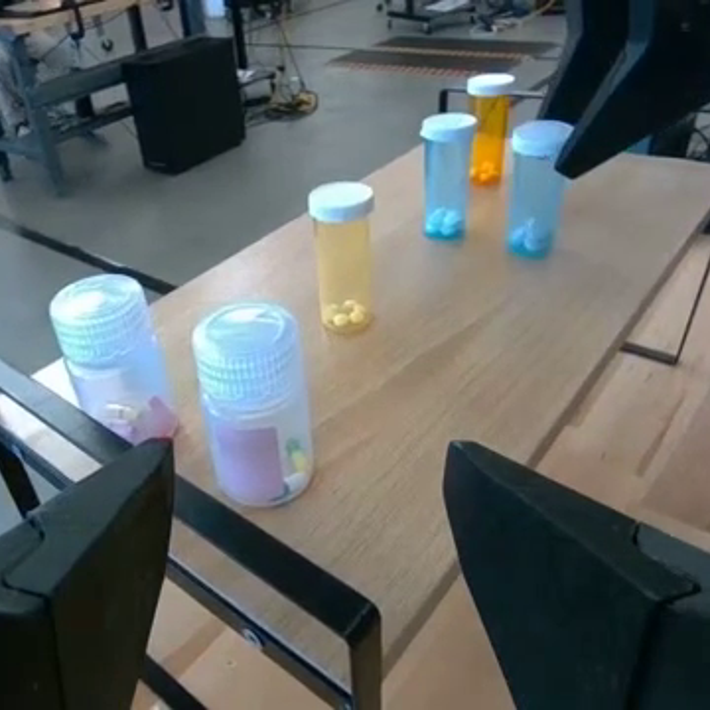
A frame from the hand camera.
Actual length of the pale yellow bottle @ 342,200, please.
approx. 0.065 m
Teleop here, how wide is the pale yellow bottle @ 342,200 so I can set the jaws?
approx. 0.023 m
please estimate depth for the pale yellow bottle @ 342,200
approx. 0.262 m
